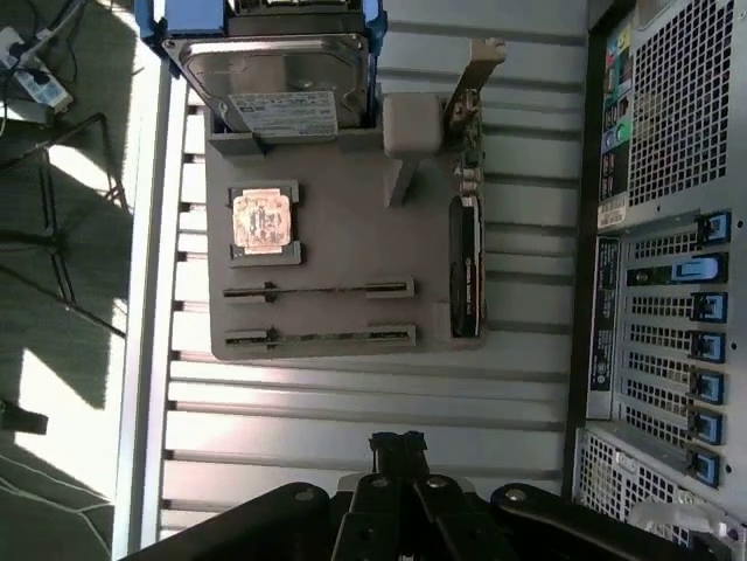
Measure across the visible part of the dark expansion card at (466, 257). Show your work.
Actual span ≈ 9.2 cm
Edge pixels: (466, 195), (466, 337)
Apparent span = 337 − 195 = 142 px
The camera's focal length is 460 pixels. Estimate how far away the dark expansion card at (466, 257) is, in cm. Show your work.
Distance = focal length × actual span ÷ apparent span = 460 × 9.2 ÷ 142 = 29.8 cm
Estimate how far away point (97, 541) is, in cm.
119.1
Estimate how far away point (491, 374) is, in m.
0.372
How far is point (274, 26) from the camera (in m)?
0.218
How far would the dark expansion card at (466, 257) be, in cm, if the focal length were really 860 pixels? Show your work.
Distance = focal length × actual span ÷ apparent span = 860 × 9.2 ÷ 142 = 55.7 cm
